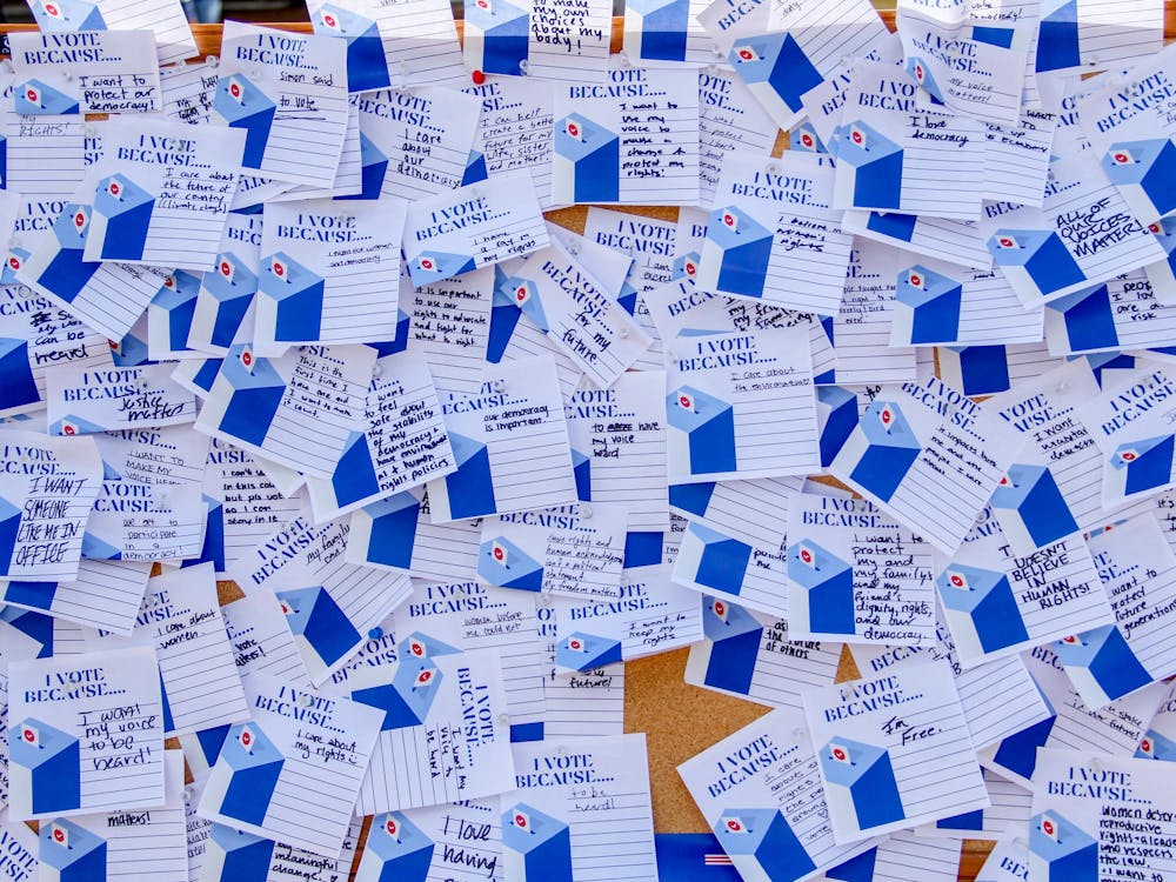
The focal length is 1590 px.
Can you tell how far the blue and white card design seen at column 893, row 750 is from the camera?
Approximately 83.0 cm.
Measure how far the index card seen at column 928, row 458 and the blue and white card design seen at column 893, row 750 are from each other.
That's roughly 15.4 cm.
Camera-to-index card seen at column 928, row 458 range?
It's 81.9 cm away.
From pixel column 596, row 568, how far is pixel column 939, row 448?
About 18.7 cm, straight-line.
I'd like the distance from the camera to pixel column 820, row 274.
Depth: 81.1 cm.
